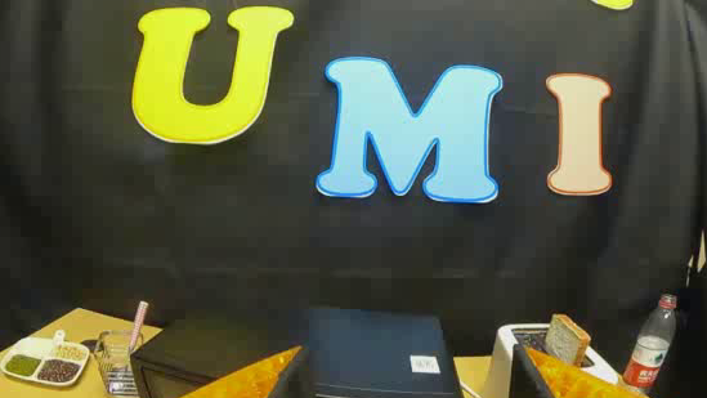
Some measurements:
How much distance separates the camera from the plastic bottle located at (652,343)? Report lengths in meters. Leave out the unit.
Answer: 0.504
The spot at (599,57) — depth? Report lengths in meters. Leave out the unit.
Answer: 0.780
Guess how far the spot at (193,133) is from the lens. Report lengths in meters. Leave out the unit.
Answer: 0.707
